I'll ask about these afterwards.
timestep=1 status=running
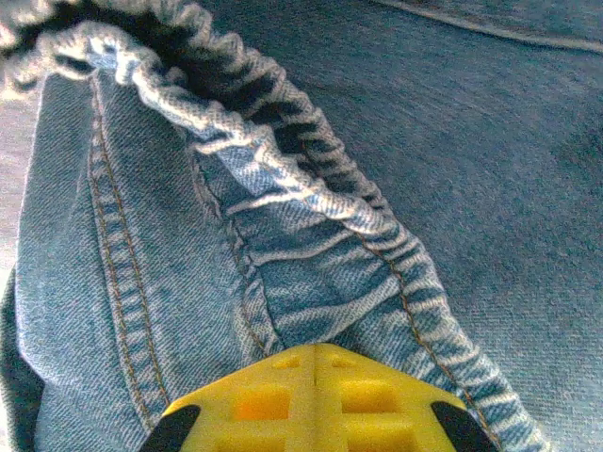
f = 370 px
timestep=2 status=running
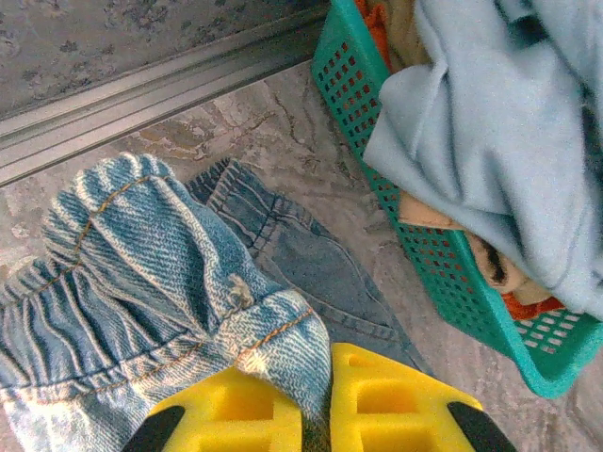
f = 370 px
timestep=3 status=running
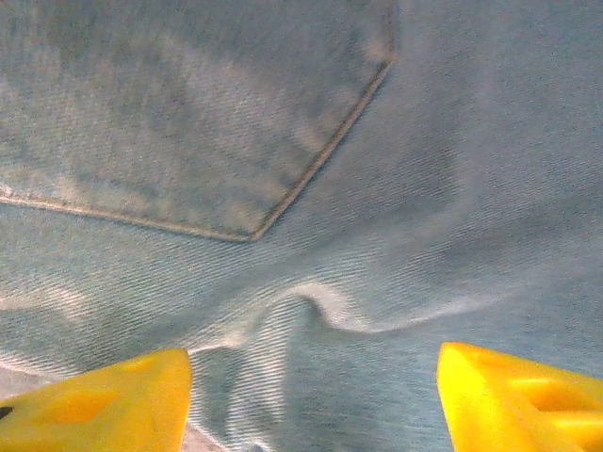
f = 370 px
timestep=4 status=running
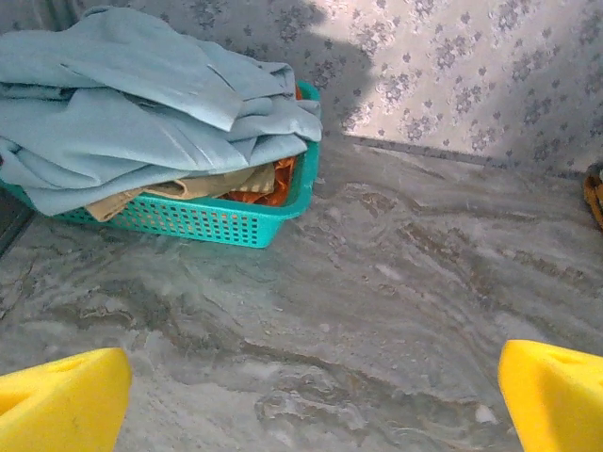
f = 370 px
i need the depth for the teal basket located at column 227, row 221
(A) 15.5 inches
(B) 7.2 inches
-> (A) 15.5 inches
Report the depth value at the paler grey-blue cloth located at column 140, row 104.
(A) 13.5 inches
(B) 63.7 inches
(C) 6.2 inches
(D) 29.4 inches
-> (A) 13.5 inches
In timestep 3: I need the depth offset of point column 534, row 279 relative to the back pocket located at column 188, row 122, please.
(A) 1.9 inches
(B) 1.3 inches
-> (B) 1.3 inches
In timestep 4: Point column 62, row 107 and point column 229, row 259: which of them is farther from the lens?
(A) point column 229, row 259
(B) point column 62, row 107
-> (A) point column 229, row 259
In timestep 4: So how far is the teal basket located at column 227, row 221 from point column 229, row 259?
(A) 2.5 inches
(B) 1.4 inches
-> (A) 2.5 inches
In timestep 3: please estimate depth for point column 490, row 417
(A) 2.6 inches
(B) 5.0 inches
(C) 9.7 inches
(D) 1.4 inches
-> (A) 2.6 inches
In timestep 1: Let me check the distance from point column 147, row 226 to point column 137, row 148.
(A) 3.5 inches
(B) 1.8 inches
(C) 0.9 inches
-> (C) 0.9 inches
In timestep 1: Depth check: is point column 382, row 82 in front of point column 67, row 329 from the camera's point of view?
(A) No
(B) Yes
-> (A) No
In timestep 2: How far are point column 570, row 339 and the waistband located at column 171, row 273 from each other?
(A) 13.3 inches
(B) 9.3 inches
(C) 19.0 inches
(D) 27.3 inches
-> (A) 13.3 inches
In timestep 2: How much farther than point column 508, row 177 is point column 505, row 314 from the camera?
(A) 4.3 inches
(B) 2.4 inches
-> (B) 2.4 inches
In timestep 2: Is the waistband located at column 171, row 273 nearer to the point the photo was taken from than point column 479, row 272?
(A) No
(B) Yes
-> (B) Yes
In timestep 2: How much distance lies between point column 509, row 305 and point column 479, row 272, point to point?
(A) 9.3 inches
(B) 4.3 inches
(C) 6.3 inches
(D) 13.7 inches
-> (B) 4.3 inches
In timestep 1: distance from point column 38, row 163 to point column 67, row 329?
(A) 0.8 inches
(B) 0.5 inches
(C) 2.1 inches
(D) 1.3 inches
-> (C) 2.1 inches
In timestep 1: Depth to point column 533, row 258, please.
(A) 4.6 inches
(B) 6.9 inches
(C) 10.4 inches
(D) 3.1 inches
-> (A) 4.6 inches
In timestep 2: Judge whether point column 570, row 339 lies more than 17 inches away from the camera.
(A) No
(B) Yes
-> (A) No
